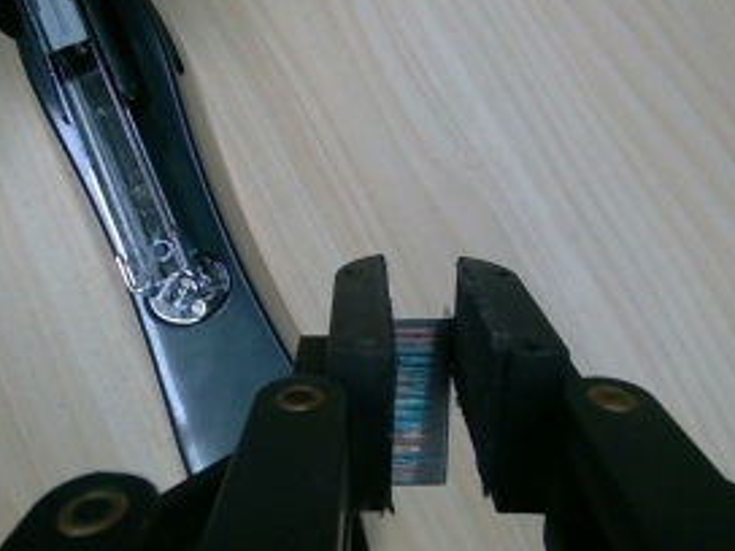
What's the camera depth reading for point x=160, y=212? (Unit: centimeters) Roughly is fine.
20

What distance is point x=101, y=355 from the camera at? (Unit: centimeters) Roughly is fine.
21

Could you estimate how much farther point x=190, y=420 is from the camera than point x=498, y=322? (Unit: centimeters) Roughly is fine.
11

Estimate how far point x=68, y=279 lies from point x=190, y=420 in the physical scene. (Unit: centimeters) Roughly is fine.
7

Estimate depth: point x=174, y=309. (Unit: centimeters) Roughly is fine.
20

